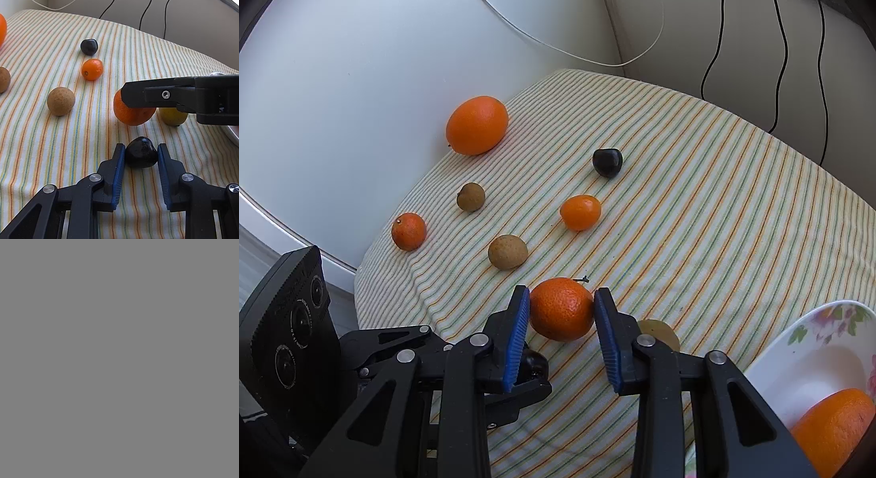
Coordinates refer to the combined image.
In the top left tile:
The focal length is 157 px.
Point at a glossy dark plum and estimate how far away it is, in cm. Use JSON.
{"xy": [141, 152], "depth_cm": 11.1}
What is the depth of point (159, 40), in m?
0.31
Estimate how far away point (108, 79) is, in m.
0.18
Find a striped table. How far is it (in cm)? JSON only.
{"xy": [18, 155], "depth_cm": 8.9}
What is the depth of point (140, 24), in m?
0.42
